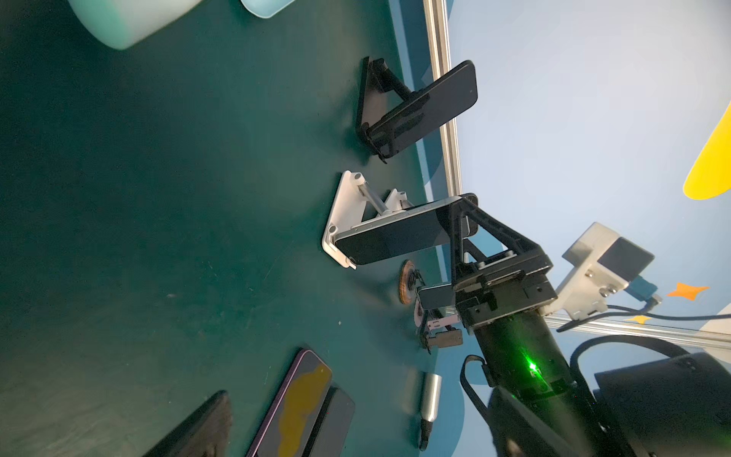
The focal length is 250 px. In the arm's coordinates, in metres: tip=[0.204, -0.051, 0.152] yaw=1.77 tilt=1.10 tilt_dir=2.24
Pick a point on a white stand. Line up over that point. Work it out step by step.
White stand: pixel (343, 206)
Going straight down, the gripper lands at: (162, 334)
Error right in the image ~ 0.191 m
Error up in the image ~ 0.094 m
Image right, in the arm's axes = (cos(yaw), sin(yaw)) = (cos(1.77), sin(1.77)) = (-0.198, 0.980)
Image up, in the arm's axes = (-sin(yaw), cos(yaw)) = (-0.980, -0.198)
Move = error right * image right + error up * image up = 0.191 * (-0.198, 0.980) + 0.094 * (-0.980, -0.198) = (-0.130, 0.169) m
Goal = tip + move = (0.204, -0.051) + (-0.130, 0.169) = (0.074, 0.118) m
Length of the move = sqrt((-0.130)**2 + 0.169**2) = 0.213 m
Lined up already (within 0.02 m)? 0.213 >= 0.02, so no
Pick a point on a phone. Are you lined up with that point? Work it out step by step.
Phone: pixel (395, 237)
Going straight down, the gripper lands at: (162, 334)
Error right in the image ~ 0.194 m
Error up in the image ~ 0.057 m
Image right, in the arm's axes = (cos(yaw), sin(yaw)) = (cos(1.77), sin(1.77)) = (-0.198, 0.980)
Image up, in the arm's axes = (-sin(yaw), cos(yaw)) = (-0.980, -0.198)
Move = error right * image right + error up * image up = 0.194 * (-0.198, 0.980) + 0.057 * (-0.980, -0.198) = (-0.094, 0.179) m
Goal = tip + move = (0.204, -0.051) + (-0.094, 0.179) = (0.110, 0.128) m
Length of the move = sqrt((-0.094)**2 + 0.179**2) = 0.202 m
Lined up (within 0.02 m)? 0.202 >= 0.02, so no
